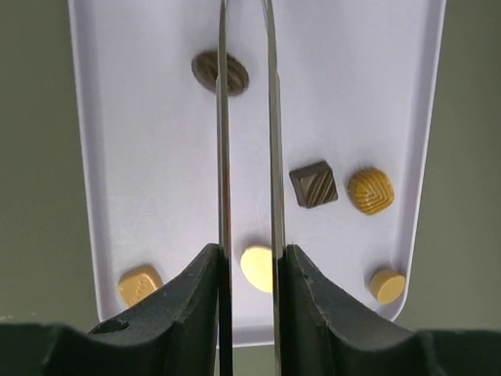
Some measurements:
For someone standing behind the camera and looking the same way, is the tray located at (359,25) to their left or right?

right

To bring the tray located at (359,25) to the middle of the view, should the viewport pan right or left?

right

